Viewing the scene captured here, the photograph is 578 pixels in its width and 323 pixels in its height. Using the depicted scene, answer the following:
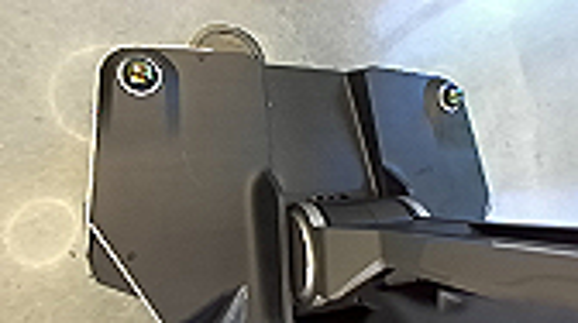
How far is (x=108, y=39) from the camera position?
687mm

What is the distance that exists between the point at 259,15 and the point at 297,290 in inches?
27.77

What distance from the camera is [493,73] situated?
3.582ft

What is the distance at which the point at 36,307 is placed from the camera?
1.974 ft

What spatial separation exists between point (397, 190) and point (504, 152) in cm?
79.7

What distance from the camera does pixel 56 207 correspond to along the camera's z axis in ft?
2.055

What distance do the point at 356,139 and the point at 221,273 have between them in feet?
1.046

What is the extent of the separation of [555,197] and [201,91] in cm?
129.2

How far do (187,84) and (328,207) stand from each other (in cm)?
26.0

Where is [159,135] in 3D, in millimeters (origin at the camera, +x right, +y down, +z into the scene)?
(-170, -34, 411)

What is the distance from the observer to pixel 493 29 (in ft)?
3.666

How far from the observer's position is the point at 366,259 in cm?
31.9

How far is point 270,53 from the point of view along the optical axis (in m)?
0.817

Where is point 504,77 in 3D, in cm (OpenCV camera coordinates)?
(76.3, -30.0, 110.6)

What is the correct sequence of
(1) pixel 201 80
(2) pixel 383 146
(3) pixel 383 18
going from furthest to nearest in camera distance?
(3) pixel 383 18 > (2) pixel 383 146 > (1) pixel 201 80

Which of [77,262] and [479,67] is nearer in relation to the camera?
[77,262]

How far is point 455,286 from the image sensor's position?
9.52 inches

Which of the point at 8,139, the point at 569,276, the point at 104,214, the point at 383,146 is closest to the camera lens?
the point at 569,276

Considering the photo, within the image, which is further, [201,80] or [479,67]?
[479,67]

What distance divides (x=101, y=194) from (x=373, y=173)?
0.400 meters

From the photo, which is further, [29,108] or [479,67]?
[479,67]

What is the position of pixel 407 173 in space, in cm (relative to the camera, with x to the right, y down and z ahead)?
(20.2, 2.0, 53.0)

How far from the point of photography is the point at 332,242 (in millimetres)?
339
